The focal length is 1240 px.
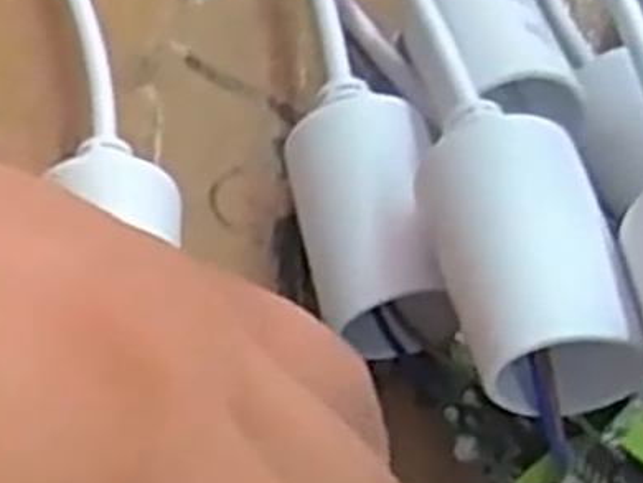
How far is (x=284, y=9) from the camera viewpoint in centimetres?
27.4

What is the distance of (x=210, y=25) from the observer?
272 mm

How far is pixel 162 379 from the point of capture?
14.3cm

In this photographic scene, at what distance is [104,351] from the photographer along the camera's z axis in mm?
140

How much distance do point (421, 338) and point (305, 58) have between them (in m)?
0.072

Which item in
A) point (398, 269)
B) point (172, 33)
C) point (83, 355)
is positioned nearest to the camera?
point (83, 355)

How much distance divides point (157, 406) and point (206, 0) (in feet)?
0.499

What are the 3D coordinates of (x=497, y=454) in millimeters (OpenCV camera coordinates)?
(31, 37, 218)

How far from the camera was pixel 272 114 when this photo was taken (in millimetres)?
261

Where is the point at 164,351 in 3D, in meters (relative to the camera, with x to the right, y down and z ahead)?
(-0.018, 0.013, 0.145)

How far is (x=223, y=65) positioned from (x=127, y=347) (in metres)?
0.134

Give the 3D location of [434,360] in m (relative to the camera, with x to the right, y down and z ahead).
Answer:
(0.021, 0.022, 0.233)

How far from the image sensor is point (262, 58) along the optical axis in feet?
0.877

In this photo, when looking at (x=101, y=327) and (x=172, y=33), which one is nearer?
(x=101, y=327)

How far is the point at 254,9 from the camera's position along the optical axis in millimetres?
275

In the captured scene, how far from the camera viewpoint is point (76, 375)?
0.138 meters

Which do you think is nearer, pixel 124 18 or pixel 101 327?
pixel 101 327

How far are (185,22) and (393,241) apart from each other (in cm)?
8.5

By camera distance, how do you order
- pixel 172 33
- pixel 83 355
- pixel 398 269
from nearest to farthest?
pixel 83 355 < pixel 398 269 < pixel 172 33

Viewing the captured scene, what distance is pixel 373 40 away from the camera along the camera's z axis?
27.1 centimetres

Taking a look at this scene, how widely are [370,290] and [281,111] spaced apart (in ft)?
0.206
